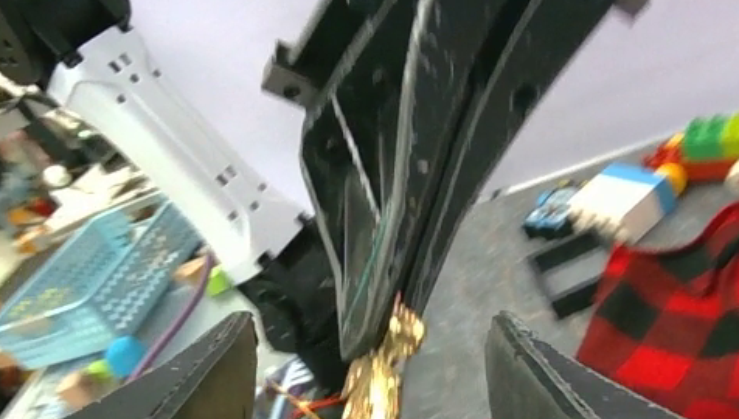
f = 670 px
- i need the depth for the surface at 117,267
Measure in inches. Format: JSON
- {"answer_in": 34}
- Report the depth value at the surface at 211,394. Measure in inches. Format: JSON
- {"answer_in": 4}
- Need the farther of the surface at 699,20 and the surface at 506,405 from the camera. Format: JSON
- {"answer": "surface at 699,20"}
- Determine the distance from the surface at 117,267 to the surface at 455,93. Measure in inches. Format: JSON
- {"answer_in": 30}
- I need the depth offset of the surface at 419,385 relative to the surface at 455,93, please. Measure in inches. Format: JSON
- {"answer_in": 14}
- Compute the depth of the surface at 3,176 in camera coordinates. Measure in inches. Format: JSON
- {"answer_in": 195}
